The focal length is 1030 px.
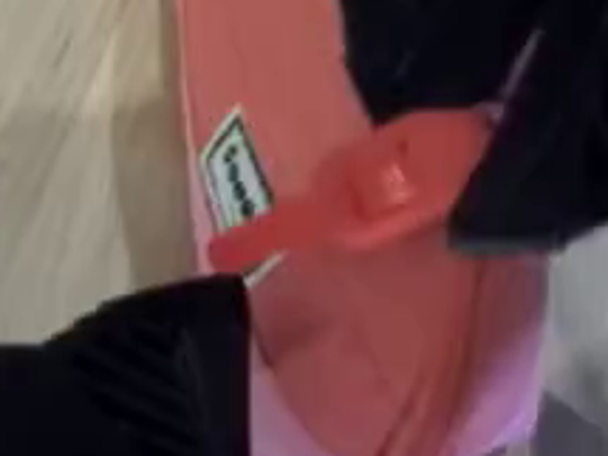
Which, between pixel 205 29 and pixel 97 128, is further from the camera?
pixel 97 128

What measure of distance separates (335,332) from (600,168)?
0.280 ft

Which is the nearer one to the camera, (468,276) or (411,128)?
(411,128)

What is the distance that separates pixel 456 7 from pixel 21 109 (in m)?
0.17

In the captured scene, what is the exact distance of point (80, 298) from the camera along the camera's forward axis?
25.9 centimetres

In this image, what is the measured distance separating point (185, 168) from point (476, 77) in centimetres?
14.1

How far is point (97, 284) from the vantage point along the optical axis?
0.858ft

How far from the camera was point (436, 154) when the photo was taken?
0.16 meters

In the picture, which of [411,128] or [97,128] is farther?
[97,128]

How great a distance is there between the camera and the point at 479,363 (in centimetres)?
19.9

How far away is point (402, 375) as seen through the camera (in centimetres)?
20.6

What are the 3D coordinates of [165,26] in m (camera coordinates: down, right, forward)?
(-0.061, -0.042, 0.311)

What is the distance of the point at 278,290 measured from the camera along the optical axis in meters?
0.22

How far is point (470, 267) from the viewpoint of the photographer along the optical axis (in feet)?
0.62

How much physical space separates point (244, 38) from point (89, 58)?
0.08 m

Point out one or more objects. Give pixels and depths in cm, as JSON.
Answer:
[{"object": "small white label", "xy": [241, 162], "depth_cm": 23.6}]

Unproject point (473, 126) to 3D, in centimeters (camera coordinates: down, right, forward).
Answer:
(-1.6, 2.6, 16.2)

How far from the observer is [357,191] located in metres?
0.17
